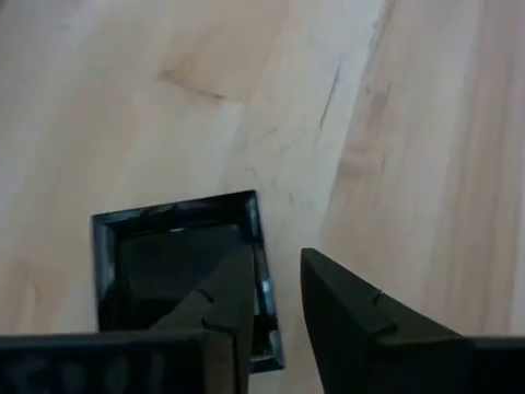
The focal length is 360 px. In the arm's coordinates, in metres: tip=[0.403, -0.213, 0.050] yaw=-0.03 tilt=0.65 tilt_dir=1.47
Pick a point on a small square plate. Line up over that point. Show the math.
Small square plate: at (182, 278)
Spot straight below the gripper: (266, 274)
Offset right in the image ≈ -0.034 m
Offset up in the image ≈ -0.002 m
Image right, in the arm's axes = (cos(yaw), sin(yaw)) = (cos(-0.03), sin(-0.03)) = (1.000, -0.030)
Image up, in the arm's axes = (-sin(yaw), cos(yaw)) = (0.030, 1.000)
Move = offset right * image right + offset up * image up = -0.034 * (1.000, -0.030) + (-0.002) * (0.030, 1.000) = (-0.034, -0.001) m
Goal = tip + move = (0.403, -0.213) + (-0.034, -0.001) = (0.369, -0.214) m
Distance to move = sqrt((-0.034)^2 + (-0.001)^2) = 0.034 m
Lined up already (within 0.02 m)? 0.034 >= 0.02, so no
